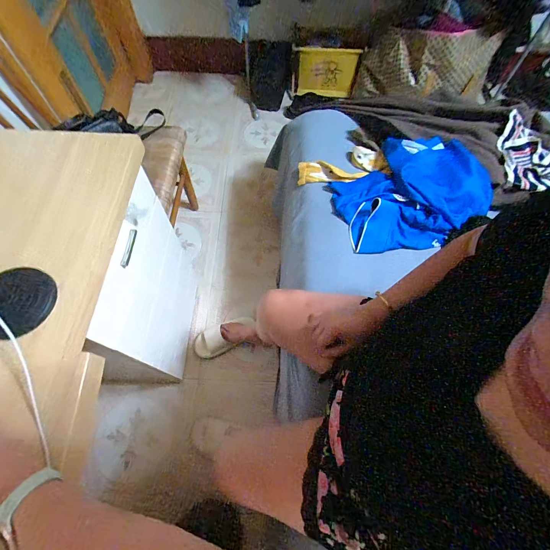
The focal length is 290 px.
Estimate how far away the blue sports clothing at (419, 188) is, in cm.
79.7
